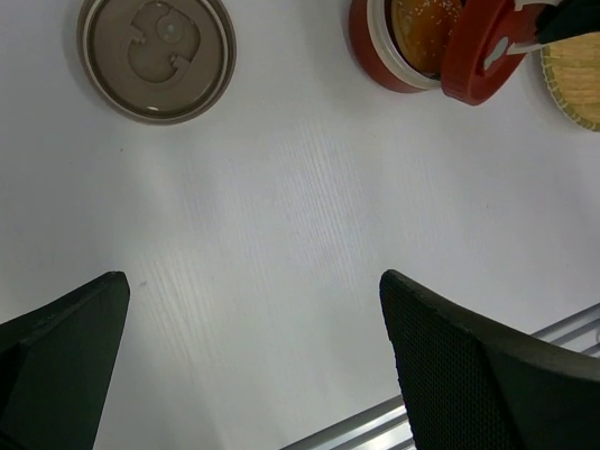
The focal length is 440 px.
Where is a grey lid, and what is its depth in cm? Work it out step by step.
Pixel: (157, 42)
Edges: (79, 42), (234, 42)
Size in pixels = 234 - 79 = 155 px
Physical size: about 11.5 cm
Depth = focal length * physical size / size in pixels = 440 * 11.5 / 155 = 32.6 cm
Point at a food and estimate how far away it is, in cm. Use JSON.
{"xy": [426, 6], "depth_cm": 33.9}
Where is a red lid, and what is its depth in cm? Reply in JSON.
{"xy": [489, 27], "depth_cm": 27.4}
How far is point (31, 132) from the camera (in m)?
0.321
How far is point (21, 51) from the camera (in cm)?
31.2
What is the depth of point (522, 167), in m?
0.446
